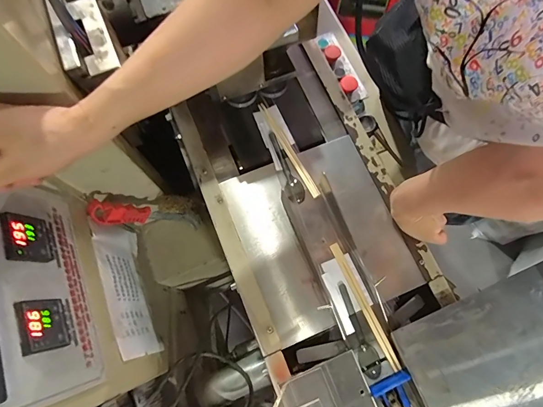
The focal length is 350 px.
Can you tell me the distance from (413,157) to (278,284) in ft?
1.333

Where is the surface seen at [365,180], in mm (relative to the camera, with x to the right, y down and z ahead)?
(155, -37, 568)

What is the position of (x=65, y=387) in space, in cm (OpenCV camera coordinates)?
(-19.3, 17.3, 33.6)

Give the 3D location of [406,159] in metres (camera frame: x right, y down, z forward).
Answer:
(0.283, -0.091, 0.718)

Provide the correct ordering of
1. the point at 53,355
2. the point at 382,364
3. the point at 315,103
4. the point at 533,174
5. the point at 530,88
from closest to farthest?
the point at 530,88
the point at 533,174
the point at 53,355
the point at 382,364
the point at 315,103

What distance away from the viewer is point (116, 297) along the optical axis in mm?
488

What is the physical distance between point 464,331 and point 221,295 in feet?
2.790

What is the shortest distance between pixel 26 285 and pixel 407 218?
18.37 inches

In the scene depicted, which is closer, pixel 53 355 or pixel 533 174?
pixel 533 174

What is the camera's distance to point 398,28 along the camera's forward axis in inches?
20.31

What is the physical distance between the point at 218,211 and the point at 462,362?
1.353 ft

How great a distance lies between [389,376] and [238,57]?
444 millimetres

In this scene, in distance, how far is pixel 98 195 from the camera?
0.543 metres

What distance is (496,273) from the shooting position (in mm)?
1299

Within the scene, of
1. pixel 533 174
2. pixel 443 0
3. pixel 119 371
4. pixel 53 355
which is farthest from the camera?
pixel 119 371

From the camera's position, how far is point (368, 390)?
456 millimetres

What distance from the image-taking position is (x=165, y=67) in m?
0.317

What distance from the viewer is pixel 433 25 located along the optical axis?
27.9cm

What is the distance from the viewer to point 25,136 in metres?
0.282

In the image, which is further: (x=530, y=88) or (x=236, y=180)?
(x=236, y=180)

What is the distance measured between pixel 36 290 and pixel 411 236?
0.485 meters

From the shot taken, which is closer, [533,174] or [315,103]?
[533,174]

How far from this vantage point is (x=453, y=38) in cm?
27.5
